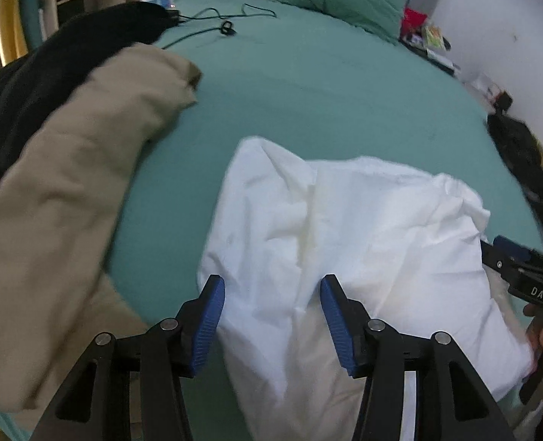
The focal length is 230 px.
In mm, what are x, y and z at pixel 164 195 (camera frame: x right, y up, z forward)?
(-73, 17, 147)

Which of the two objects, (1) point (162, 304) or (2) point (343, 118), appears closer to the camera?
(1) point (162, 304)

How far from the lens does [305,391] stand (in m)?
0.094

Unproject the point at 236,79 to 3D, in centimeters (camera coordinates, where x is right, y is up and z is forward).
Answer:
(-4.1, 16.6, 23.8)

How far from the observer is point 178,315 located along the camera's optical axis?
0.263 ft

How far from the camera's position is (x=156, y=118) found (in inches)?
5.73

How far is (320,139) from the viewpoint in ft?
0.684

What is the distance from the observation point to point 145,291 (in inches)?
4.52

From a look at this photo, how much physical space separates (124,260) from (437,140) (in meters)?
0.410

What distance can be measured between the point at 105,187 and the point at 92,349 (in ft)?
0.308

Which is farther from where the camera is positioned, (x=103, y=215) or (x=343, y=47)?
(x=343, y=47)

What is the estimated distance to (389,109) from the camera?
0.288 meters

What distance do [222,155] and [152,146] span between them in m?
0.060

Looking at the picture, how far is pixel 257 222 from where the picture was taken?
0.138 metres

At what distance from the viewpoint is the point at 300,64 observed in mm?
297

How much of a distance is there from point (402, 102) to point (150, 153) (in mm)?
390

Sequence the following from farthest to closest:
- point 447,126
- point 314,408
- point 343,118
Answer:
point 447,126
point 343,118
point 314,408
